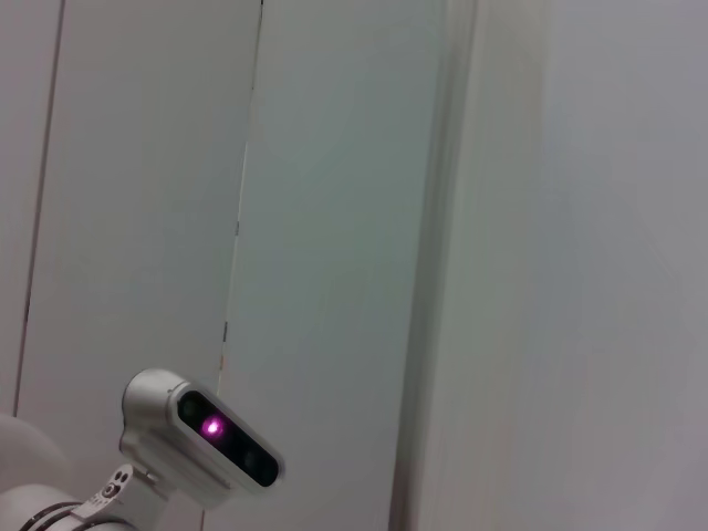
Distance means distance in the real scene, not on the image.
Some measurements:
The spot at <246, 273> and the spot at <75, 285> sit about 0.35 meters from each other.
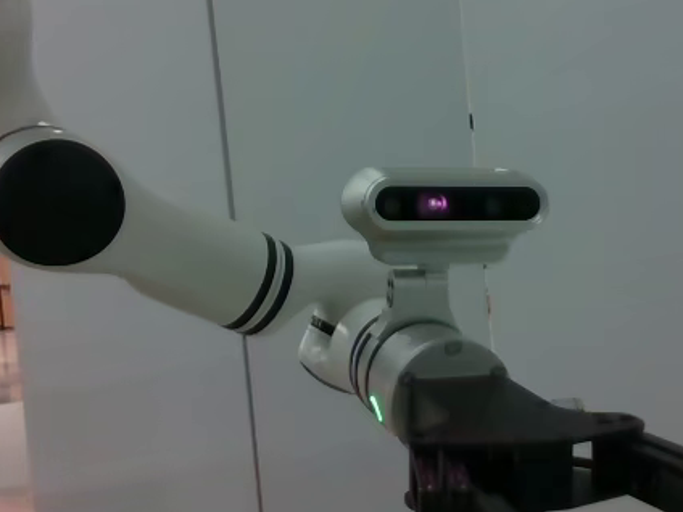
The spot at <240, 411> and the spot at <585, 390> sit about 0.54 meters from each other.
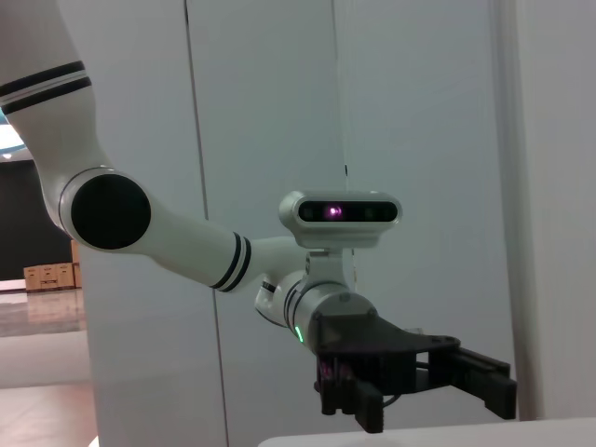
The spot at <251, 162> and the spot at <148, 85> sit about 0.37 meters from each other.
